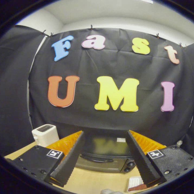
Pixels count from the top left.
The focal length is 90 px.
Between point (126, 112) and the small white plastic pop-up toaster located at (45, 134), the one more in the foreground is the small white plastic pop-up toaster located at (45, 134).
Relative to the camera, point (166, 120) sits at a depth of 56.8 cm.
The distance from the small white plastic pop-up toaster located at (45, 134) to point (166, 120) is 99.5 cm.
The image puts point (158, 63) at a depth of 60.4 cm.
